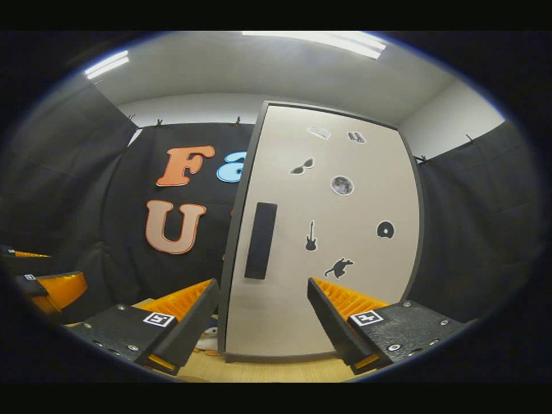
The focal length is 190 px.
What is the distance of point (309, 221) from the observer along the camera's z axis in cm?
30.6

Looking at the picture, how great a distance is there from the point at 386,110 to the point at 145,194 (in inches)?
123.45

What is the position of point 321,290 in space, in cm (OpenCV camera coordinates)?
(3.5, 7.0, 12.1)

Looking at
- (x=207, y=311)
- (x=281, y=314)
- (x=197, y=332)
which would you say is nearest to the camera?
(x=197, y=332)

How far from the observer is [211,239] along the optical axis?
811 millimetres

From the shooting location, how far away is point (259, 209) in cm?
29.4

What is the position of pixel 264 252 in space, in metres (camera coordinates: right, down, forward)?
(-0.018, 0.080, 0.273)

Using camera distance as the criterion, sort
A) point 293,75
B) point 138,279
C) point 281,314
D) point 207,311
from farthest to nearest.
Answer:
point 293,75
point 138,279
point 281,314
point 207,311

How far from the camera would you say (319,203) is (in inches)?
12.43

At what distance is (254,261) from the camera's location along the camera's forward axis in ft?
0.88

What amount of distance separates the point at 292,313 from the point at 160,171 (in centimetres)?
94.9

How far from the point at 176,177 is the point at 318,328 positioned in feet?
3.07

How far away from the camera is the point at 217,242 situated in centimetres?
81.5

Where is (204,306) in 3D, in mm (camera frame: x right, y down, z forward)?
(-48, 79, 102)

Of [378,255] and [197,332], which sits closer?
[197,332]

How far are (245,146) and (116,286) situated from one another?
3.672ft

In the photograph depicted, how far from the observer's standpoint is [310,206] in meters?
0.31

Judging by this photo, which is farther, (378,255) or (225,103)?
(225,103)

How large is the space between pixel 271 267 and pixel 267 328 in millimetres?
144

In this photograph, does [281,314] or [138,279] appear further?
[138,279]

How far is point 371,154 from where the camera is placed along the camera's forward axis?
1.176 feet

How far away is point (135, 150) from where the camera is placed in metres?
0.75

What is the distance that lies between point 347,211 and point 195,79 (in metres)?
2.32
